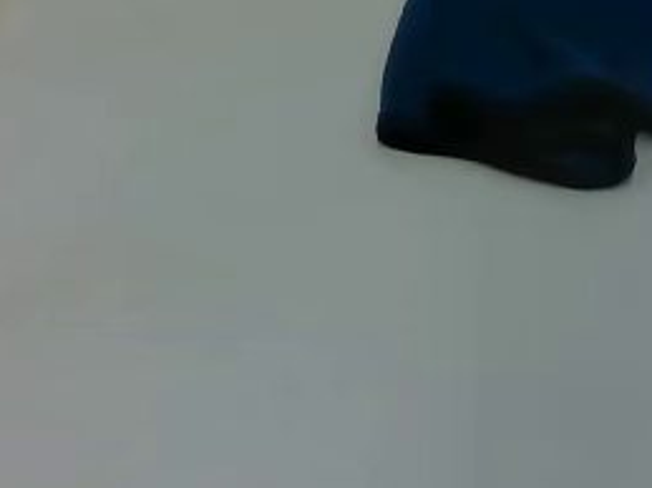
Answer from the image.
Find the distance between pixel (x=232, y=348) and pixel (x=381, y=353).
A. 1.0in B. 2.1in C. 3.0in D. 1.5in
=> B
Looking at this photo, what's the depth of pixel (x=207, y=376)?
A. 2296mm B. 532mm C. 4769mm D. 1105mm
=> B
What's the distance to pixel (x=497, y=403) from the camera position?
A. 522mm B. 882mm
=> A
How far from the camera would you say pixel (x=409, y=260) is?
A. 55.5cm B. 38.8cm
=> A
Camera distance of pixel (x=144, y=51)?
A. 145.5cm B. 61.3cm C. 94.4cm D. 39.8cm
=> B
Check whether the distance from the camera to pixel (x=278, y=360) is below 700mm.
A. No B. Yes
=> B
